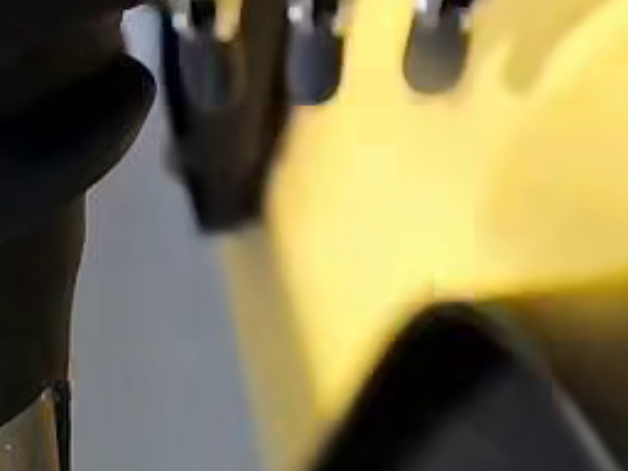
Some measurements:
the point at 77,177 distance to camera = 6.5 centimetres.
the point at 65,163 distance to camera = 6.3 centimetres.
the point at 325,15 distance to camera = 16.4 centimetres.
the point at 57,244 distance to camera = 7.2 centimetres.
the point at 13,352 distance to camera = 7.3 centimetres.
